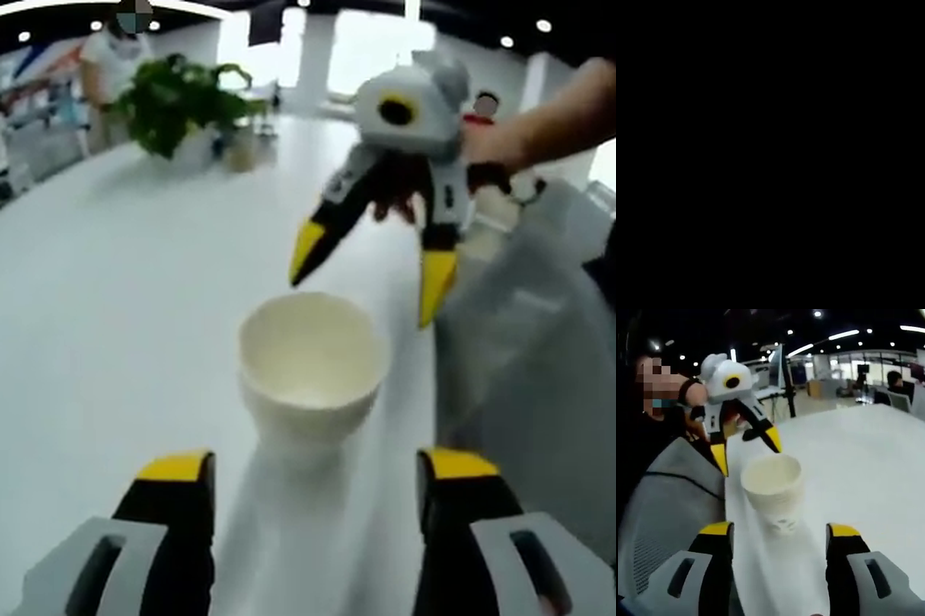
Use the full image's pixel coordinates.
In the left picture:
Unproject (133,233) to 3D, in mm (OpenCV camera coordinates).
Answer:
(-285, -124, 439)

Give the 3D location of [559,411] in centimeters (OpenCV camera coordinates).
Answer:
(19.0, 7.5, 16.6)

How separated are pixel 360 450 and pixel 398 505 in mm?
54

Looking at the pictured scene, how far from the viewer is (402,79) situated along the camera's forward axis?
6.18 inches

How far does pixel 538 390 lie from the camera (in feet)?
0.638

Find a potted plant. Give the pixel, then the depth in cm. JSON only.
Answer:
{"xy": [182, 102], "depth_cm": 51.1}

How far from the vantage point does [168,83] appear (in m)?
0.479

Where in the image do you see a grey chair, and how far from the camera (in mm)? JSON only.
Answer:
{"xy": [568, 370], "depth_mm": 174}

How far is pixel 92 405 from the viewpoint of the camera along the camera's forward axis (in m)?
0.216

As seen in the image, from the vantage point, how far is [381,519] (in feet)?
0.584

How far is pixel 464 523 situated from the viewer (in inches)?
2.30

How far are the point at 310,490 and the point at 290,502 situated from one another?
0.018m

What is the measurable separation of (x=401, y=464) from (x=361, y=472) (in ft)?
0.109

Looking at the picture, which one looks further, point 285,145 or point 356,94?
point 285,145

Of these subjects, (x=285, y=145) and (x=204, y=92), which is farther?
(x=285, y=145)

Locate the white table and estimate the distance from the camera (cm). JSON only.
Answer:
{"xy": [73, 342], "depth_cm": 26.4}

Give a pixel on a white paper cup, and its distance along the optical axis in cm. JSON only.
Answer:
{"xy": [310, 364], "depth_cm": 16.2}

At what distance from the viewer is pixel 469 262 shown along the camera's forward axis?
44.59 inches

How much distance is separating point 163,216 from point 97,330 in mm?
278

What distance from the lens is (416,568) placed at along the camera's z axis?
0.148 meters
